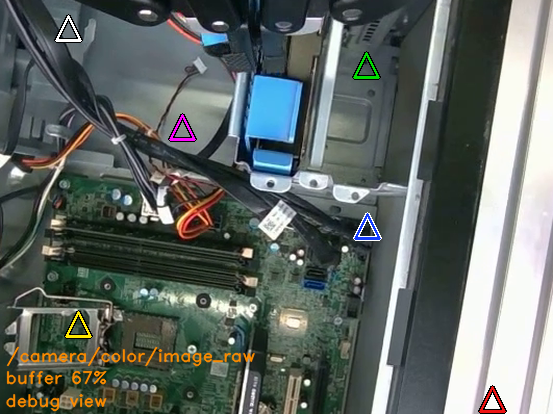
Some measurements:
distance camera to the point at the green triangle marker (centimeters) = 32
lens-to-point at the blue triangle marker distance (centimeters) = 31
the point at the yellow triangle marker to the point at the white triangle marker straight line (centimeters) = 21
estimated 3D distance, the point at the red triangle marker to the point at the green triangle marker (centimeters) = 29
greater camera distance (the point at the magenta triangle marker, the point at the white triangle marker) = point at the magenta triangle marker
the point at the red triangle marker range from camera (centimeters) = 33
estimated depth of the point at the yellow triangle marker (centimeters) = 32
